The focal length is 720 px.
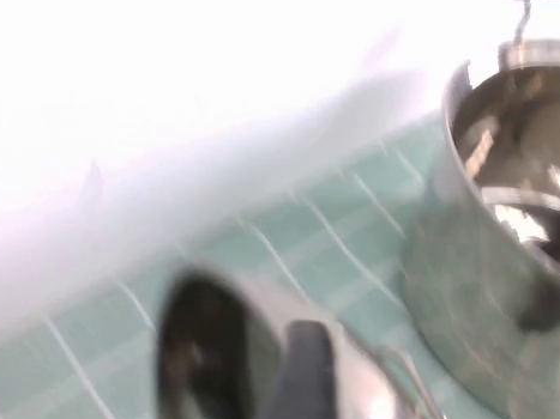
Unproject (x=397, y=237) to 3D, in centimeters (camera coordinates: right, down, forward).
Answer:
(9.5, 2.3, 59.5)

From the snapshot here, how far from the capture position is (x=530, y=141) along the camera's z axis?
57.0 centimetres

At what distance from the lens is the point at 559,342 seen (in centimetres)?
41.5

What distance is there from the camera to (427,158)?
0.675 metres

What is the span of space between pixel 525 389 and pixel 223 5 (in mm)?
291

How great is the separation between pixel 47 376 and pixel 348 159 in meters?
0.307

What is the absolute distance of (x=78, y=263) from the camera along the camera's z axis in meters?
0.460

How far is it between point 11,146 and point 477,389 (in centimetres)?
32.5

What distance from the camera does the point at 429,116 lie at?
0.689m

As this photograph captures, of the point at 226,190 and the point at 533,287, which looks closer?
the point at 533,287

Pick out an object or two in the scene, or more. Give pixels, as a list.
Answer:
- lid [378, 407]

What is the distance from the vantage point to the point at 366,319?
0.529 m

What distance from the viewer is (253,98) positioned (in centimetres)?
46.9

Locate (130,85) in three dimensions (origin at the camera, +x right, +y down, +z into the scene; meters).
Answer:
(-0.079, -0.066, 0.380)

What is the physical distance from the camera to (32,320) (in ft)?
1.529

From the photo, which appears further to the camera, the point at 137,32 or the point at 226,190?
the point at 226,190

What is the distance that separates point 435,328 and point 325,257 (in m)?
0.112
